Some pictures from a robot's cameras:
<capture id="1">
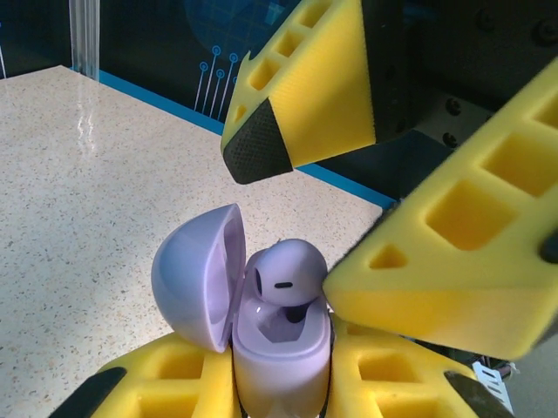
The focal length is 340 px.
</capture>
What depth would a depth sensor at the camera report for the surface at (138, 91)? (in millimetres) 725 mm
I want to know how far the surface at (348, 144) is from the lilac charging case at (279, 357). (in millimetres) 86 mm
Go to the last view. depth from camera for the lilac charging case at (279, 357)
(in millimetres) 61 mm
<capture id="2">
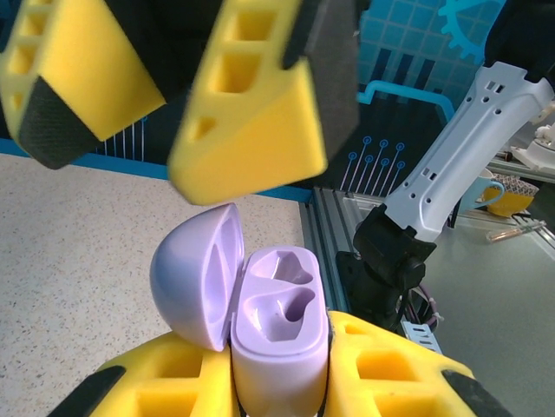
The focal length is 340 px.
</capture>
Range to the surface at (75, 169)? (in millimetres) 615 mm
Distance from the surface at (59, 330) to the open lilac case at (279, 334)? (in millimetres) 391 mm
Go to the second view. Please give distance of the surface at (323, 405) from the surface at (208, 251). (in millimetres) 40 mm
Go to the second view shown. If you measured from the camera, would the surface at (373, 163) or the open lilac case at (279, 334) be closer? The open lilac case at (279, 334)
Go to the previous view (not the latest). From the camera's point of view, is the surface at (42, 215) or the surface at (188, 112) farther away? The surface at (188, 112)
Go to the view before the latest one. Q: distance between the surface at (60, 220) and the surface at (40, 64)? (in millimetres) 425 mm
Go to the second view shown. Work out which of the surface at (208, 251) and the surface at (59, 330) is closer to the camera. The surface at (208, 251)
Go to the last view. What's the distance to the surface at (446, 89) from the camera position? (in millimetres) 634 mm
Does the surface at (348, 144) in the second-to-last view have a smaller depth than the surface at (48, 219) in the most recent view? Yes
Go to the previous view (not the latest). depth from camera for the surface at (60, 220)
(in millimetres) 394 mm
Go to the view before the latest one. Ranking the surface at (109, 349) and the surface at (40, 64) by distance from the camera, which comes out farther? The surface at (40, 64)
